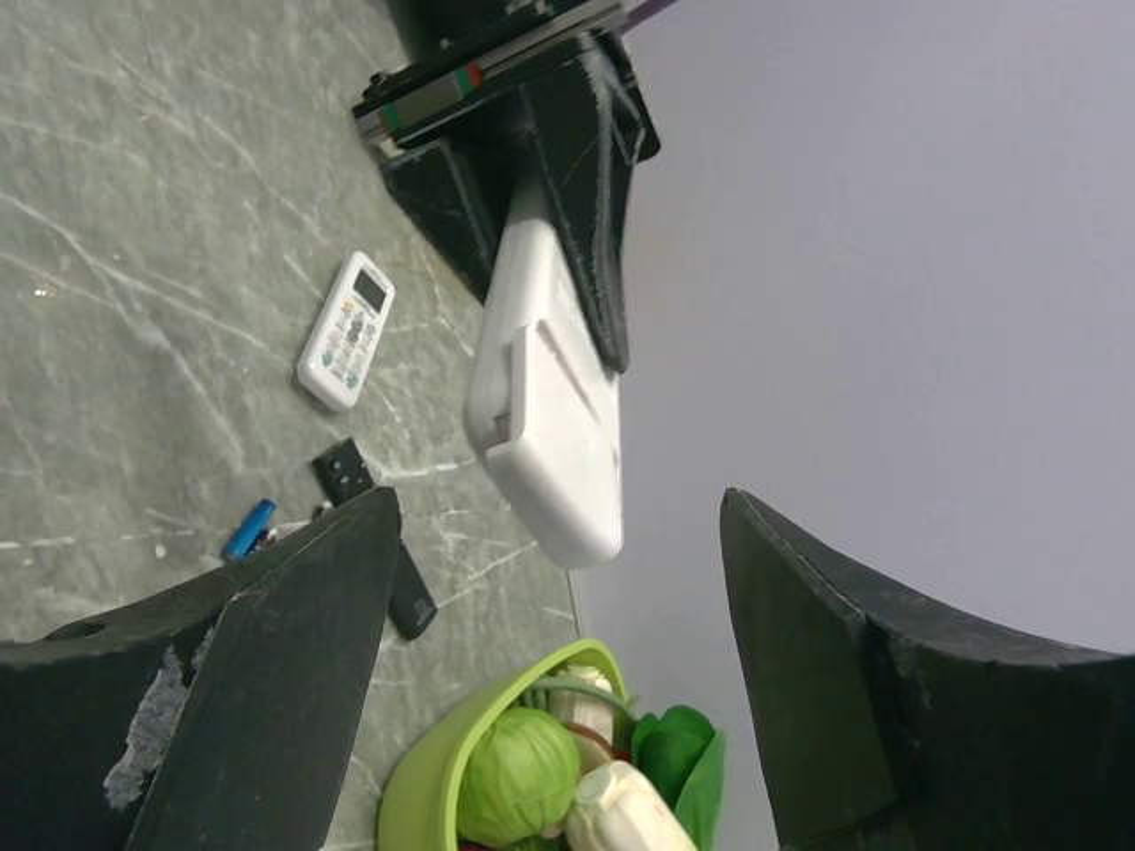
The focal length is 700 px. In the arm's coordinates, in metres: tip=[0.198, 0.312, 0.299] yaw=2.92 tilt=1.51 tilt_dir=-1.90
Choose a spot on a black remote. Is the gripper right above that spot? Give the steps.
Black remote: at (341, 468)
Going straight down, the gripper lands at: (555, 507)
Gap right in the picture: about 0.169 m (as if seen from straight overhead; perspective puts the point's pixel left of the landing spot)
Gap up in the picture: about 0.166 m
Picture right, in the arm's axes = (cos(yaw), sin(yaw)) = (cos(2.92), sin(2.92)) = (-0.976, 0.220)
Picture up, in the arm's axes = (-sin(yaw), cos(yaw)) = (-0.220, -0.976)
Move = gap right * picture right + gap up * picture up = 0.169 * (-0.976, 0.220) + 0.166 * (-0.220, -0.976) = (-0.201, -0.125) m
New position = tip + move = (0.198, 0.312) + (-0.201, -0.125) = (-0.003, 0.187) m
Distance to move = sqrt((-0.201)^2 + (-0.125)^2) = 0.237 m
Lined up (within 0.02 m)? 0.237 >= 0.02, so no
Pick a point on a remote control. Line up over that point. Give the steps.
Remote control: at (337, 359)
Going straight down, the gripper lands at: (555, 507)
Gap right in the picture: about 0.138 m (as if seen from straight overhead; perspective puts the point's pixel left of the landing spot)
Gap up in the picture: about 0.237 m
Picture right, in the arm's axes = (cos(yaw), sin(yaw)) = (cos(2.92), sin(2.92)) = (-0.976, 0.220)
Picture up, in the arm's axes = (-sin(yaw), cos(yaw)) = (-0.220, -0.976)
Move = gap right * picture right + gap up * picture up = 0.138 * (-0.976, 0.220) + 0.237 * (-0.220, -0.976) = (-0.187, -0.201) m
New position = tip + move = (0.198, 0.312) + (-0.187, -0.201) = (0.011, 0.111) m
Distance to move = sqrt((-0.187)^2 + (-0.201)^2) = 0.275 m
Lined up before moving (within 0.02 m)? 0.275 >= 0.02, so no
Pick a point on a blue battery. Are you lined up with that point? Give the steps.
Blue battery: at (245, 527)
Going straight down, the gripper lands at: (555, 507)
Gap right in the picture: about 0.116 m (as if seen from straight overhead; perspective puts the point's pixel left of the landing spot)
Gap up in the picture: about 0.103 m (as if seen from straight overhead; perspective puts the point's pixel below the landing spot)
Picture right, in the arm's axes = (cos(yaw), sin(yaw)) = (cos(2.92), sin(2.92)) = (-0.976, 0.220)
Picture up, in the arm's axes = (-sin(yaw), cos(yaw)) = (-0.220, -0.976)
Move = gap right * picture right + gap up * picture up = 0.116 * (-0.976, 0.220) + 0.103 * (-0.220, -0.976) = (-0.136, -0.075) m
New position = tip + move = (0.198, 0.312) + (-0.136, -0.075) = (0.062, 0.237) m
Distance to move = sqrt((-0.136)^2 + (-0.075)^2) = 0.155 m
Lined up (within 0.02 m)? 0.155 >= 0.02, so no
